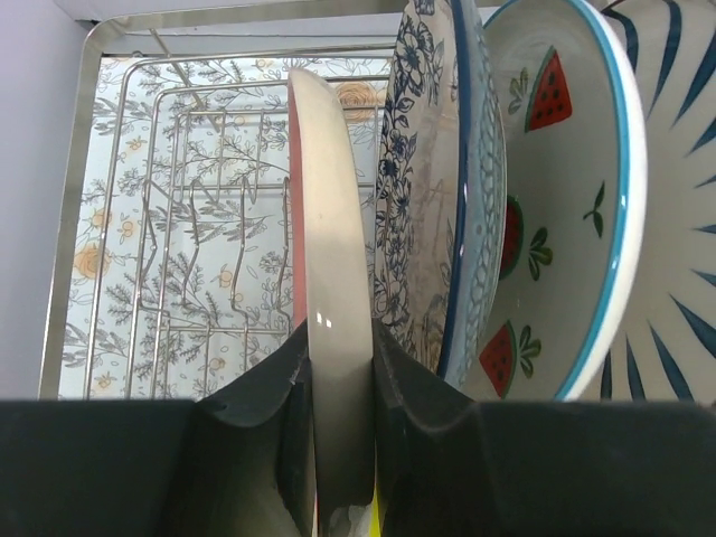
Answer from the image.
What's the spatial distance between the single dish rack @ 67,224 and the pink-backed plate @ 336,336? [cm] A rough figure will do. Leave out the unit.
23
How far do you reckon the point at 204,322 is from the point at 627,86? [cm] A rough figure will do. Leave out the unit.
31
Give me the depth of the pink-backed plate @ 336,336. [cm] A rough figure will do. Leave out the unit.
10
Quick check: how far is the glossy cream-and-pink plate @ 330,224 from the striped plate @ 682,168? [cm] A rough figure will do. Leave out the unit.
14
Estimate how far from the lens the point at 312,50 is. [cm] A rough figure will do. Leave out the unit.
36
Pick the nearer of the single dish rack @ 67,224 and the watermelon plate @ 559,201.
watermelon plate
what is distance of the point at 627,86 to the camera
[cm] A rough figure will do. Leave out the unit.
12
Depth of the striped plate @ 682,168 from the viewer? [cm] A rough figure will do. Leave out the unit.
16
